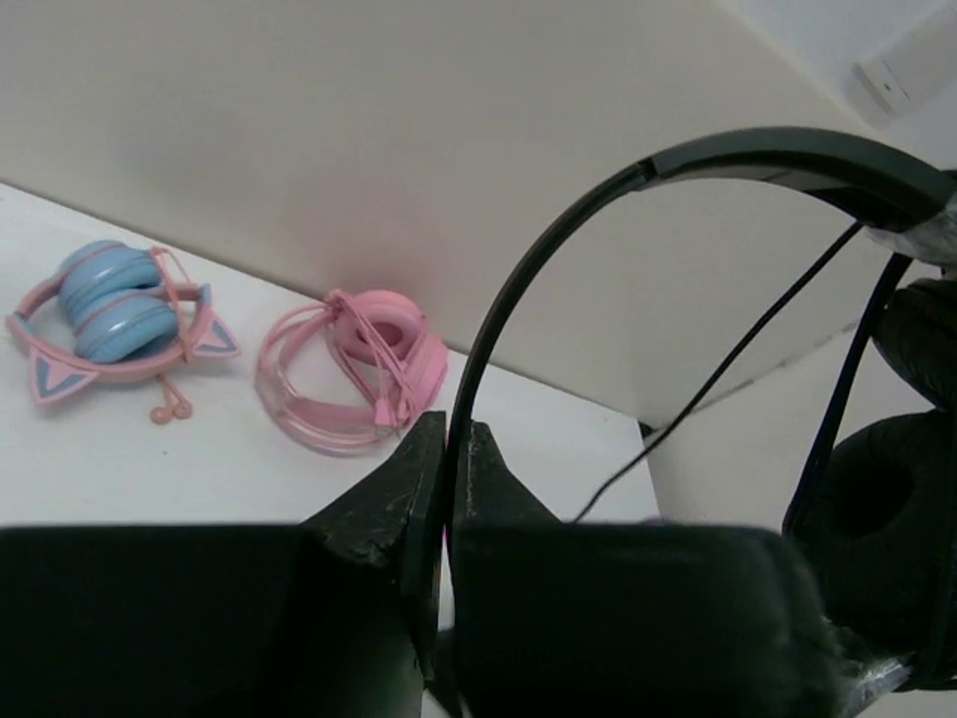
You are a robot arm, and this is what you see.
Q: From the camera's view, which of right or left makes the statement 'the earcup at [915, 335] lies to the ___ of the all-pink headphones at [377, 329]' true? Return JSON.
A: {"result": "right"}
Q: Compared with the black headphones at [872, 512], does the all-pink headphones at [377, 329] have more room between it and the photo's top edge? Return JSON.
A: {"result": "no"}
Q: If a finger tracing straight across the picture must touch the earcup before the all-pink headphones at [377, 329], does it start from the left or right? Return JSON.
A: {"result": "right"}
Q: If a point cloud filter discards everything beyond a cutoff distance, which of the all-pink headphones at [377, 329] or the earcup could survive while the other is cut? Return JSON.
A: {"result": "the earcup"}
Q: If this photo were flipped upside down, would the earcup appear below the black headphones at [872, 512]? Return JSON.
A: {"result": "yes"}
